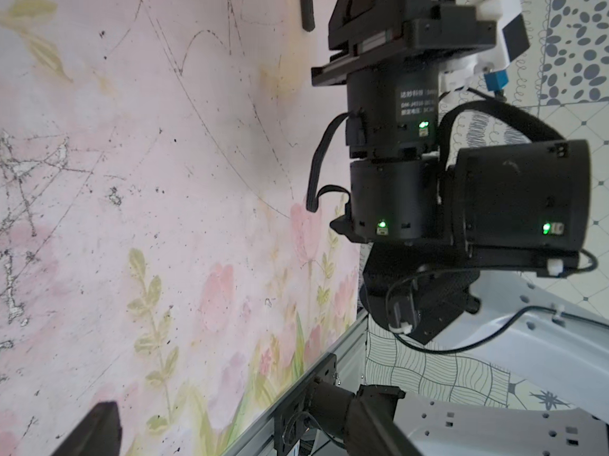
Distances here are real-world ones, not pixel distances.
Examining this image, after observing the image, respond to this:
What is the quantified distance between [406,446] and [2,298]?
0.677 feet

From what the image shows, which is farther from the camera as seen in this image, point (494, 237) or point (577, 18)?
point (577, 18)

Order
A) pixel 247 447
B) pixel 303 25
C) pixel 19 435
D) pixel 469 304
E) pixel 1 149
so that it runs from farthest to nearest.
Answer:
1. pixel 303 25
2. pixel 247 447
3. pixel 469 304
4. pixel 19 435
5. pixel 1 149

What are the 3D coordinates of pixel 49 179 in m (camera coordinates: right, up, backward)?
(-0.151, 0.027, -0.186)

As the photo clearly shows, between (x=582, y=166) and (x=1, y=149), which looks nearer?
(x=1, y=149)

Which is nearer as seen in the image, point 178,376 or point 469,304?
point 469,304

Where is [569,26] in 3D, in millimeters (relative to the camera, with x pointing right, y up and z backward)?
(410, 303, -656)

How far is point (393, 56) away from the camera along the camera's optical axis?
211 millimetres

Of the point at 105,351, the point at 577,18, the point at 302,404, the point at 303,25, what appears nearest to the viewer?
the point at 105,351

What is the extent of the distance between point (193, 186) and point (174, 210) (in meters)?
0.03

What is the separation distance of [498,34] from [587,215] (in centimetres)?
13.3

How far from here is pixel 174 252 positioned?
0.28m

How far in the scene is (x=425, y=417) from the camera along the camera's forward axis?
43.8 centimetres

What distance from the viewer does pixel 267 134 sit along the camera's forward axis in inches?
15.80

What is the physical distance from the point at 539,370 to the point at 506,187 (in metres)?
0.15

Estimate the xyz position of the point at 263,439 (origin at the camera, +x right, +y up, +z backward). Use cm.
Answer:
(-5.6, -25.2, -45.6)

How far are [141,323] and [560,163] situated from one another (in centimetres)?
27.7

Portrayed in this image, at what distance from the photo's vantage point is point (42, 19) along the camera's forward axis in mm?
174

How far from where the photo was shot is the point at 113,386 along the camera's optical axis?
24.2 centimetres

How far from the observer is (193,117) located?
11.46 inches

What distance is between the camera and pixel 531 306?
28.6cm

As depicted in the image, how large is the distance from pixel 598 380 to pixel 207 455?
32.2 cm

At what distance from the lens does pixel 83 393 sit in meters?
0.22
